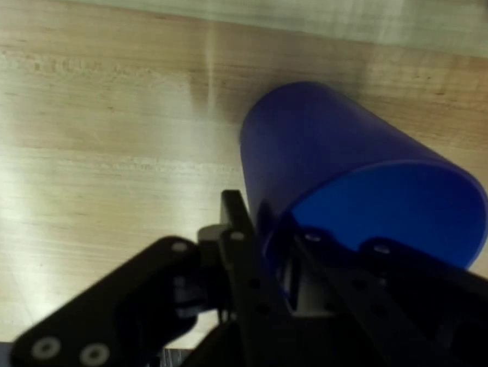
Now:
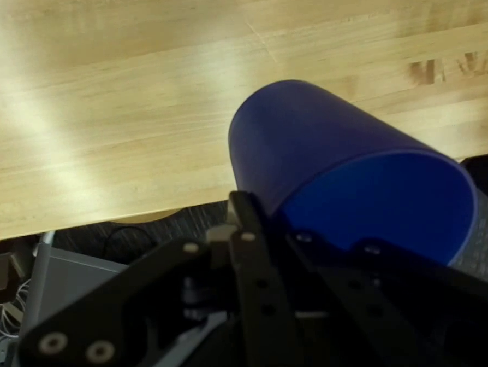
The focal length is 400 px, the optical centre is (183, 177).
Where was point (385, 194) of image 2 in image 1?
moved
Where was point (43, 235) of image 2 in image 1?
out of view
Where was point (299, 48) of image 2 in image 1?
[173, 185]
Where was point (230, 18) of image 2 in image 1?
[73, 121]
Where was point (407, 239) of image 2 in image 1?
moved
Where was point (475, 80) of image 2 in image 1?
hidden
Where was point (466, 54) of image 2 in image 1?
hidden
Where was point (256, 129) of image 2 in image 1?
moved
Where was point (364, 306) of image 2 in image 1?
on the gripper
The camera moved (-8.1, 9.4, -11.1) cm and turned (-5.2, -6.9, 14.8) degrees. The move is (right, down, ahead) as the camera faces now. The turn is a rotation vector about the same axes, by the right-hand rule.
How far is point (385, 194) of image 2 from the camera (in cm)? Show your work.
Same point in image 1: it moved, so can't triangulate
Estimated depth ≈ 18.7 cm
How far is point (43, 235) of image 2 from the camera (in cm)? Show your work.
Same point in image 1: out of view, so can't triangulate
Estimated depth ≈ 145.1 cm
